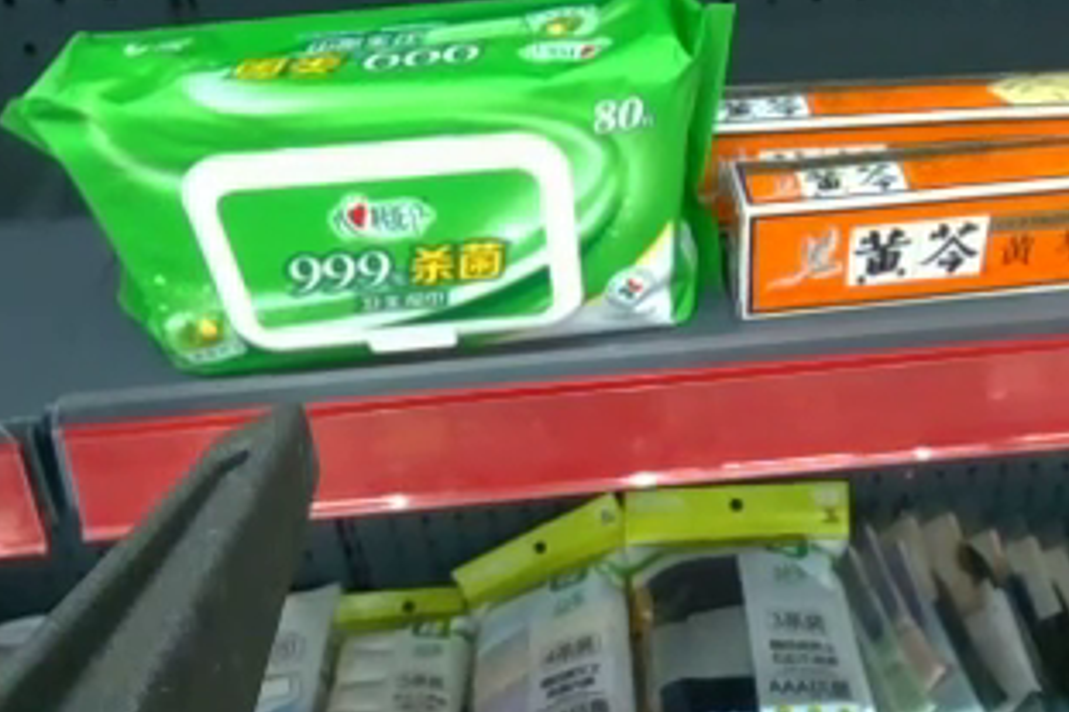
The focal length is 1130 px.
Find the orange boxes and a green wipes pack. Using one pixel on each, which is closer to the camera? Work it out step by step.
Orange boxes: at (988, 211), depth ≈ 41.5 cm
Green wipes pack: at (386, 159), depth ≈ 35.0 cm
Comparison: 35.0 < 41.5
Closer: green wipes pack
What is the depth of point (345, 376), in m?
0.399
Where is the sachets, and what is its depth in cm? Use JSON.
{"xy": [589, 693], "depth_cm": 78.7}
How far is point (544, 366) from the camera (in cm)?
40.7
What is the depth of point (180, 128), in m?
0.341
